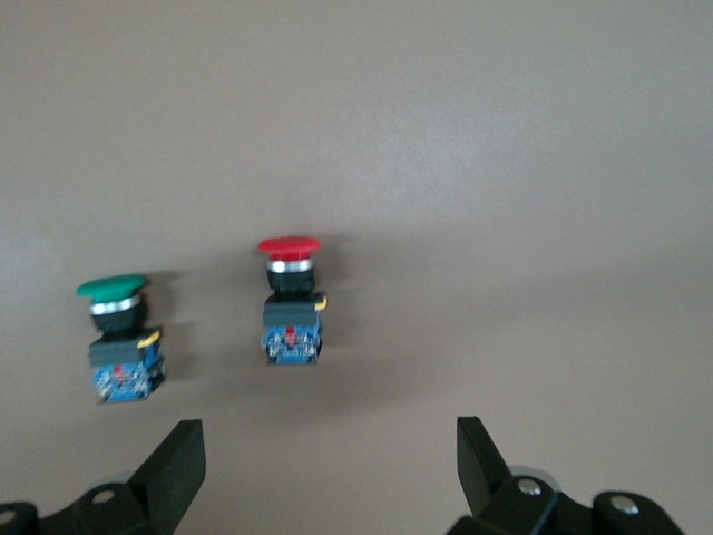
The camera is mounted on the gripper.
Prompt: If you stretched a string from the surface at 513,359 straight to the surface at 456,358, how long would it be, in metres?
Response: 0.040 m

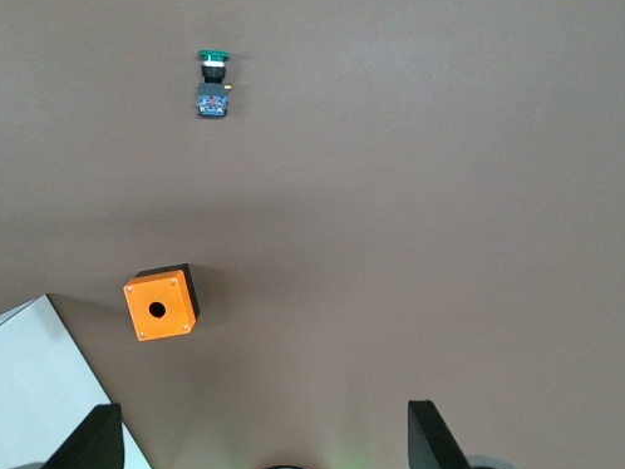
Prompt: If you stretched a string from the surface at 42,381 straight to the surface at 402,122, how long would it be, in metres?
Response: 0.557 m

